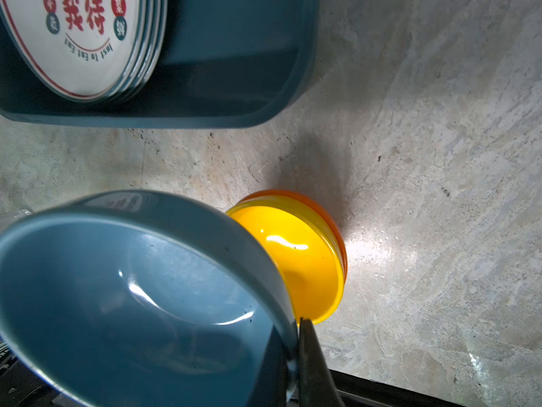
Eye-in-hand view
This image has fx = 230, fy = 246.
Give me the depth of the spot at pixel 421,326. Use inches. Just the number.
8.6

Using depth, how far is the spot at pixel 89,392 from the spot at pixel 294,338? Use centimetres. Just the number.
11.0

